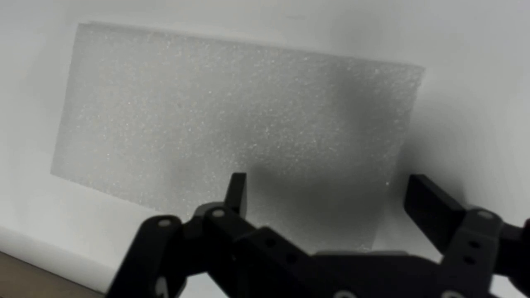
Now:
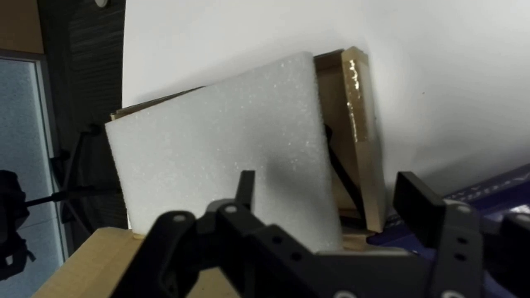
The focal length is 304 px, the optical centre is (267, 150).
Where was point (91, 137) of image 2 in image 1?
out of view
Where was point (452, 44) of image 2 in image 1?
out of view
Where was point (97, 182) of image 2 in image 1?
out of view
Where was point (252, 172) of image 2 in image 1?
on the gripper
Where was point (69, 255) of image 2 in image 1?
out of view
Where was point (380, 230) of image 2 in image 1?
moved
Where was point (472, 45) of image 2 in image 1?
out of view
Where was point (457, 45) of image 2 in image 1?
out of view
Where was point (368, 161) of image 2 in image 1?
moved
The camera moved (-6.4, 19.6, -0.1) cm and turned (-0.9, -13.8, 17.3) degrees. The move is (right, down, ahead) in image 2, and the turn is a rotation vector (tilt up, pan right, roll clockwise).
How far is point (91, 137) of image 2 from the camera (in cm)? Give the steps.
In image 1: out of view, so can't triangulate
Depth ≈ 171.6 cm
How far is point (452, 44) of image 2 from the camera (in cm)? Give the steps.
In image 1: out of view, so can't triangulate
Depth ≈ 19.9 cm
